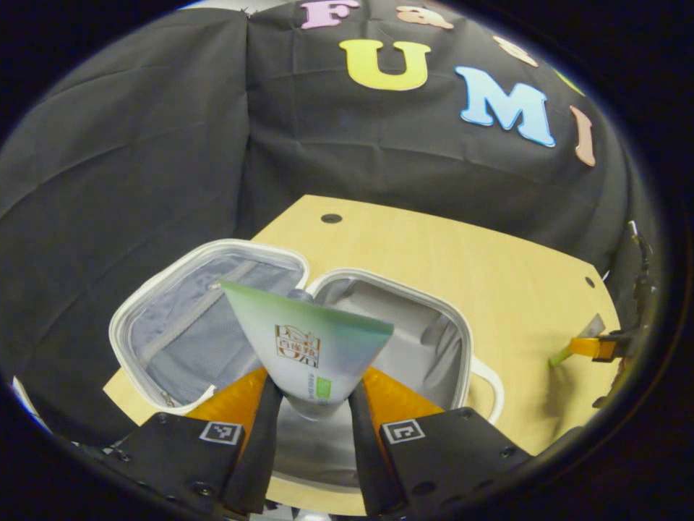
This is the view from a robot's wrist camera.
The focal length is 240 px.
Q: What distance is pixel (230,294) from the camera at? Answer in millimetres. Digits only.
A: 72
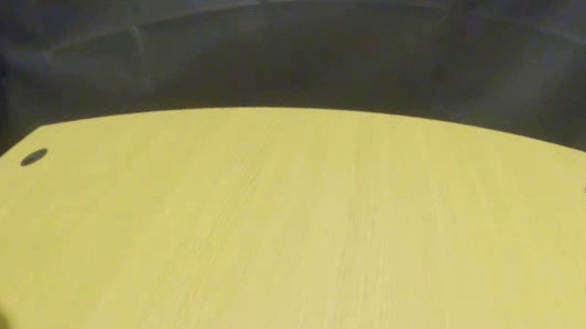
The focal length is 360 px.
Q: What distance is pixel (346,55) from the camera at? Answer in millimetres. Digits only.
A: 642
